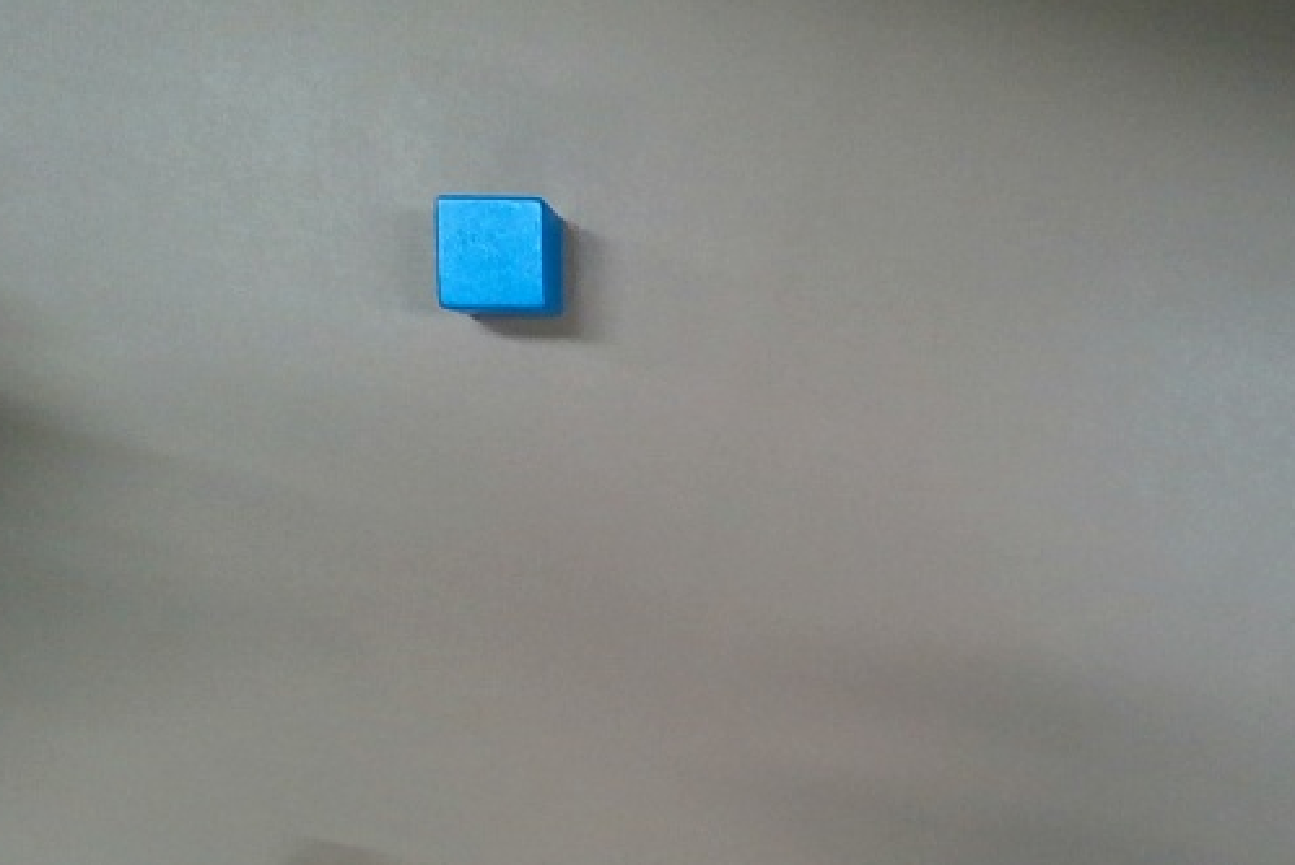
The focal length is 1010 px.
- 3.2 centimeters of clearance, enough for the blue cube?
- No
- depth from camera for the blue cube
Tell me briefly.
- Roughly 44.6 centimeters.
